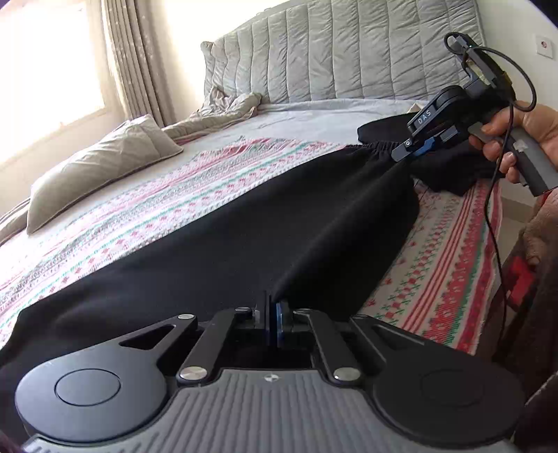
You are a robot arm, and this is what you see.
Which has the larger depth value, the spot at x=159, y=76 or the striped patterned blanket @ x=174, y=209?
the spot at x=159, y=76
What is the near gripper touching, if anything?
Apparently the black fabric
which one is more distant the spot at x=79, y=254 or the spot at x=331, y=85
the spot at x=331, y=85
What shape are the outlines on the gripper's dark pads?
Oval
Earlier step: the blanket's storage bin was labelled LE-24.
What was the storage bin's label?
The storage bin was labelled LE-24.
Straight-line distance, the striped patterned blanket @ x=174, y=209 to the spot at x=331, y=85?
36.6 inches
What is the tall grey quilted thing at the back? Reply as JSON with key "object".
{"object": "headboard"}
